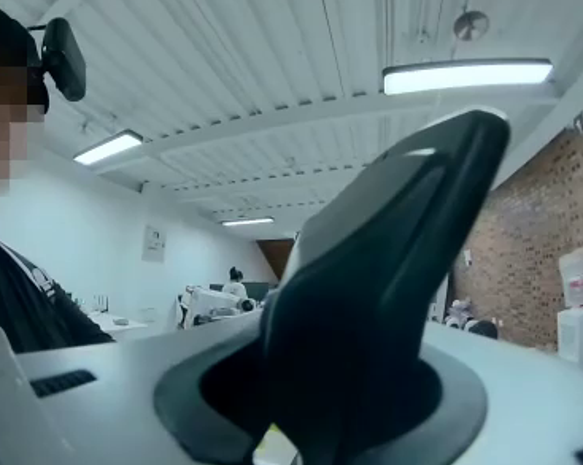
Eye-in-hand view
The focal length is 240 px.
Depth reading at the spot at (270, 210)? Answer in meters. 5.41
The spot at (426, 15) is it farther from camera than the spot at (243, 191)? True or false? false
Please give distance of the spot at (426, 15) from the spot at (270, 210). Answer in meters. 4.68
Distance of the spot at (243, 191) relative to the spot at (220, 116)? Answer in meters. 1.80
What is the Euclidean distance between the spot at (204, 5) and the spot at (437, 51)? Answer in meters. 1.69
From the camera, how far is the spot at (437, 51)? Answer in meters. 1.28
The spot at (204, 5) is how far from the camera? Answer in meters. 1.09
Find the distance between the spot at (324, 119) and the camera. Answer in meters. 1.96
